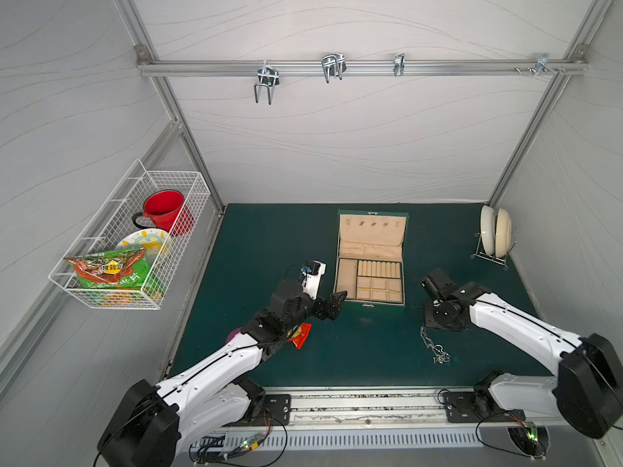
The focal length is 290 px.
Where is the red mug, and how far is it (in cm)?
(164, 209), 67.1 cm
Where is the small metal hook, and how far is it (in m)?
(399, 64), 0.805 m
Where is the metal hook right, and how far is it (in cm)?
(542, 62), 78.0 cm
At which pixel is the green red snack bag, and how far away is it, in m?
(126, 268), 0.550 m
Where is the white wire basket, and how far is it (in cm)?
(125, 255), 56.6 cm
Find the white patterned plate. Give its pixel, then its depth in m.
(155, 242), 0.685 m
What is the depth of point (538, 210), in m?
0.98
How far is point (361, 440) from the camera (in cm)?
71.3
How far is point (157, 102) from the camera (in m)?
0.88
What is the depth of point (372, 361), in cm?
82.9
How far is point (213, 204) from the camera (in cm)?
121.9
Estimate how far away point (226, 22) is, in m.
0.76
